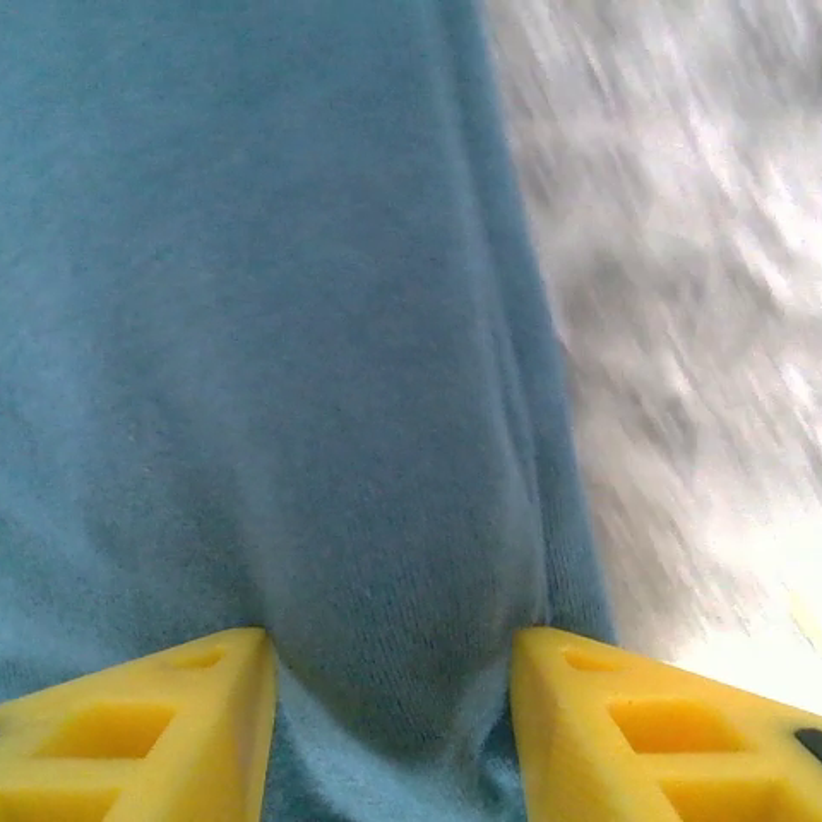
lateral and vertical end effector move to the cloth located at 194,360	1.1 inches to the left; 1.5 inches up.
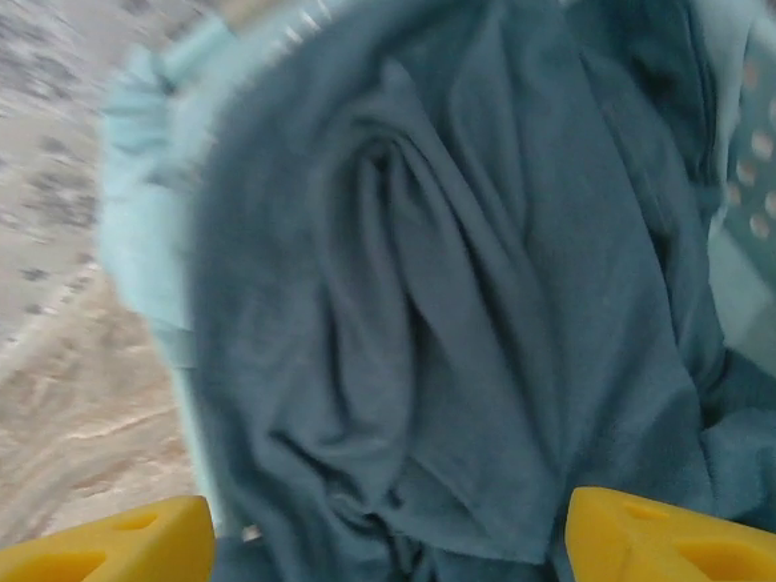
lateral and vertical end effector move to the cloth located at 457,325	0.8 inches to the right; 0.2 inches up.
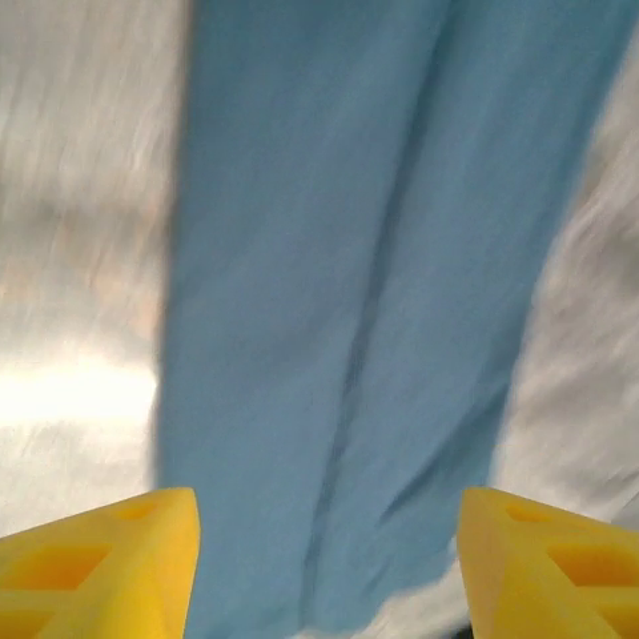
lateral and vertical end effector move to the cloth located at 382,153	0.9 inches to the right; 1.6 inches up.
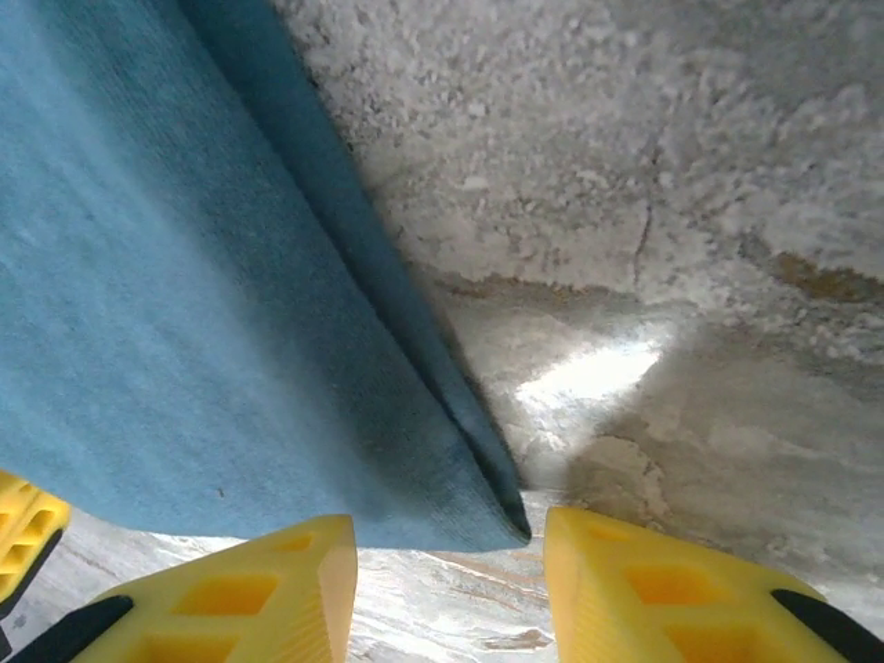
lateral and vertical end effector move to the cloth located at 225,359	1.7 inches to the left; 0.9 inches up.
